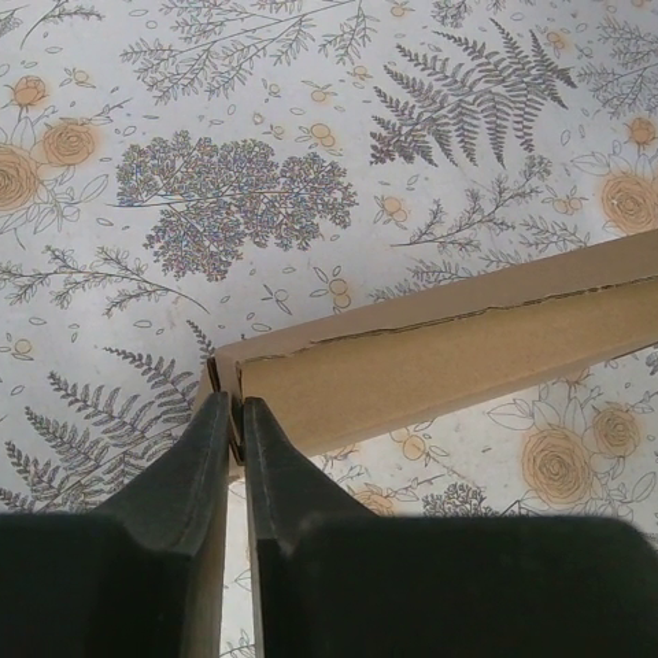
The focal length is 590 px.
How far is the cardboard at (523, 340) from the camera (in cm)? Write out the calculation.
Physical size ~ 3.5 cm
Edges: (503, 270), (535, 382)
Size in the image = sqrt((535 - 503)**2 + (382 - 270)**2) = 116 px
Depth = focal length * physical size / size in the image = 590 * 3.5 / 116 = 17.8 cm
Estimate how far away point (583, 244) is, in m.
0.34
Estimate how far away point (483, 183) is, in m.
0.35
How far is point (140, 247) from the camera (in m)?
0.31
